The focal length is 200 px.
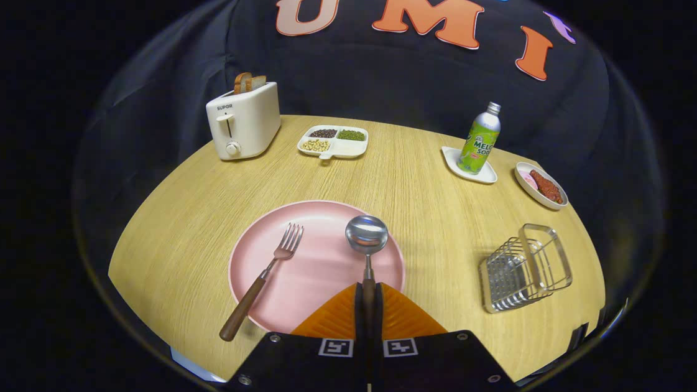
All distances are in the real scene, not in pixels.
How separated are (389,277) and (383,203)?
15.0 centimetres

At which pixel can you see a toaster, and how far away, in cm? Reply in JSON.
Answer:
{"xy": [243, 122], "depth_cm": 34.6}

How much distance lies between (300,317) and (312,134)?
457 millimetres

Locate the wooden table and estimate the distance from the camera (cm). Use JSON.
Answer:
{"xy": [415, 175], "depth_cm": 40.1}

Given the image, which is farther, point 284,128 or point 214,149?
point 284,128

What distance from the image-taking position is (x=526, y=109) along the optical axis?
0.474 metres

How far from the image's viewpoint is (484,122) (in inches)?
12.88

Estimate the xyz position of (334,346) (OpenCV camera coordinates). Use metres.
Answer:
(-0.008, 0.069, 0.061)

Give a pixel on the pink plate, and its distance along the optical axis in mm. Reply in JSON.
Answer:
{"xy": [314, 269], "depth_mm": 229}

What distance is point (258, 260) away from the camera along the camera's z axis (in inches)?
8.95

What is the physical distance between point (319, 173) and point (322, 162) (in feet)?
0.145

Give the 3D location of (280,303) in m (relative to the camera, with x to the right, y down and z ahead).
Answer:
(-0.079, 0.134, 0.188)

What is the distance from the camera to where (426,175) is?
1.325ft

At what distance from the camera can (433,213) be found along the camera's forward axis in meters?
0.318

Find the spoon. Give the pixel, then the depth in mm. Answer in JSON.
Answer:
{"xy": [366, 244], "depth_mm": 190}

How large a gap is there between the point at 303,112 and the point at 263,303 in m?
0.733

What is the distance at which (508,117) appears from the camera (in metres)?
0.530

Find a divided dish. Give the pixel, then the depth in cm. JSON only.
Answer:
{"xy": [333, 140], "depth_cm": 46.2}

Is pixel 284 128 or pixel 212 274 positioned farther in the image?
pixel 284 128

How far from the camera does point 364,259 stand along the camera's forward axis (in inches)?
9.49

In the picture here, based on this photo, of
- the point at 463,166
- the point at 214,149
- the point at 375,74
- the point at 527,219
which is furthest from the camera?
the point at 375,74

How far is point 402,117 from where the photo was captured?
644 millimetres

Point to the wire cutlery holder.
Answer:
[524, 268]
